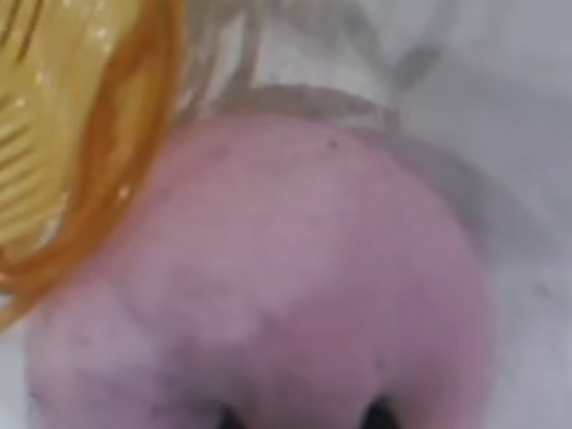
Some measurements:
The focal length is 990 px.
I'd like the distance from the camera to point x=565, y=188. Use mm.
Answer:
143 mm
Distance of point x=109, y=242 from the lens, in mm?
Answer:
126 mm
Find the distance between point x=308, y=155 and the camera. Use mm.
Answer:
127 mm
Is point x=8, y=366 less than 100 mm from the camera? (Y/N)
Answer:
N
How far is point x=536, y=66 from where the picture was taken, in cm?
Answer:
14.0 cm
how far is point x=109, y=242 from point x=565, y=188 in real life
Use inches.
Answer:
2.6 in
